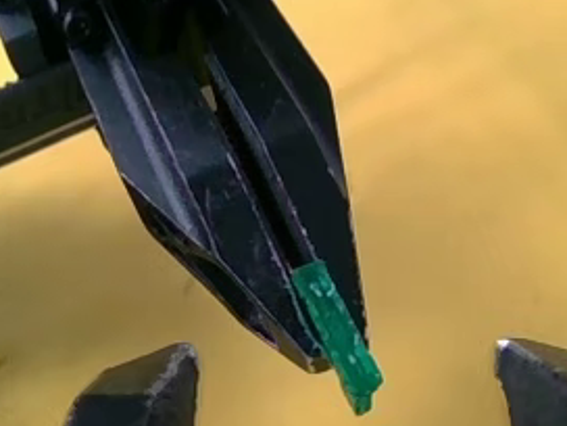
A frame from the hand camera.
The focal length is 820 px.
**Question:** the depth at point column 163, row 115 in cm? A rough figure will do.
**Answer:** The z-distance from the camera to point column 163, row 115 is 13 cm.

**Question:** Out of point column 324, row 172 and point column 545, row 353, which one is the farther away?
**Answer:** Of point column 324, row 172 and point column 545, row 353, the one farther from the camera is point column 324, row 172.

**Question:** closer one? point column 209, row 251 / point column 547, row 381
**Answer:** Of point column 547, row 381 and point column 209, row 251, the one nearer the lens is point column 547, row 381.

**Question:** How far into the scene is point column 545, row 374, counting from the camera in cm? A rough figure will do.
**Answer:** From the viewpoint of this photo, point column 545, row 374 is 9 cm away.

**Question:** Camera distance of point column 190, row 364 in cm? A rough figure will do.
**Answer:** Point column 190, row 364 sits 9 cm from the camera.

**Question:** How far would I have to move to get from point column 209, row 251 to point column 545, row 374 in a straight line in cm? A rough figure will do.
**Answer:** The distance separating point column 209, row 251 and point column 545, row 374 is roughly 5 cm.

